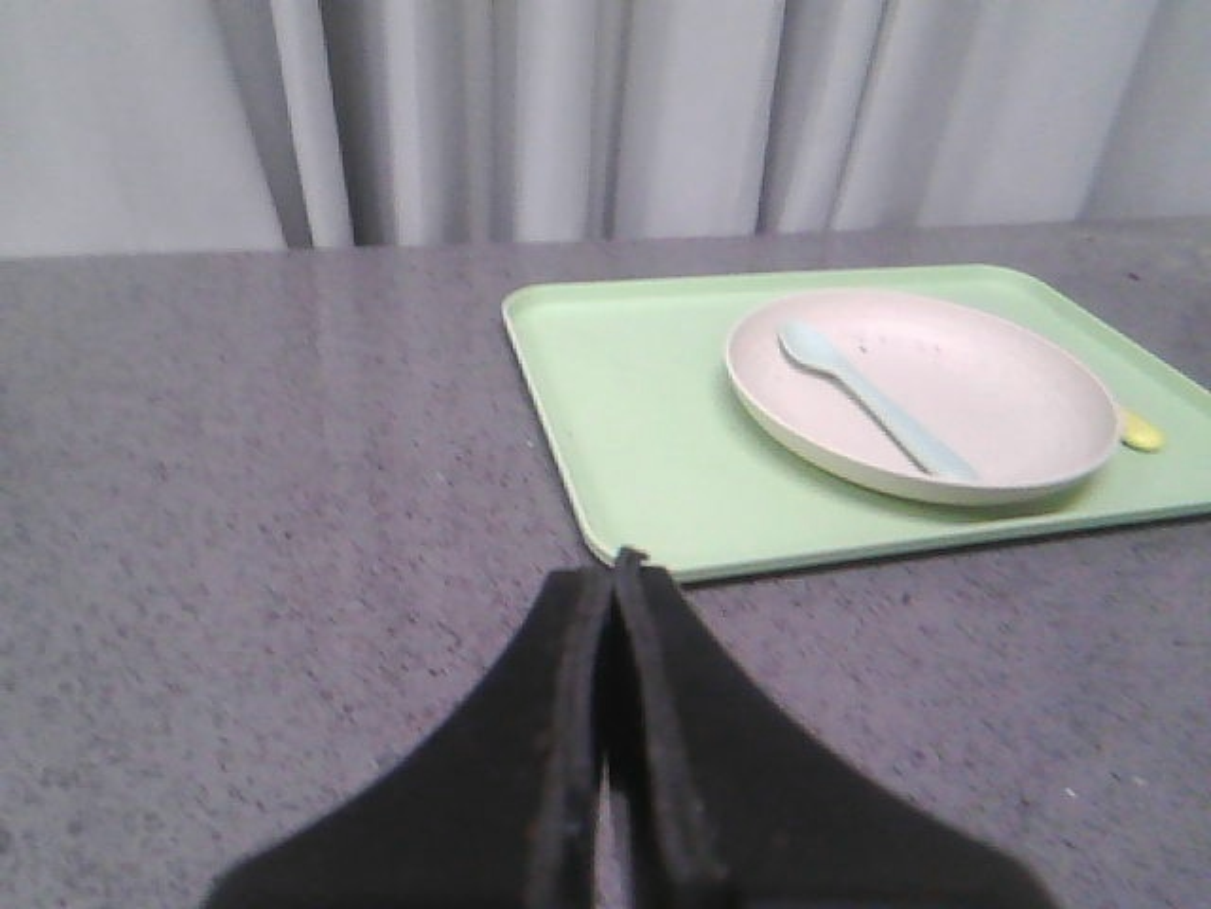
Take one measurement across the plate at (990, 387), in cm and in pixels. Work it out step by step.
True size: about 19.4 cm
Opposite edges: (726, 357), (1116, 439)
Apparent size = sqrt((1116 - 726)^2 + (439 - 357)^2) = 399 px
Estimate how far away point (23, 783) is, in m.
0.290
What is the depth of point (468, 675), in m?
0.337
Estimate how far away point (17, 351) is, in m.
0.506
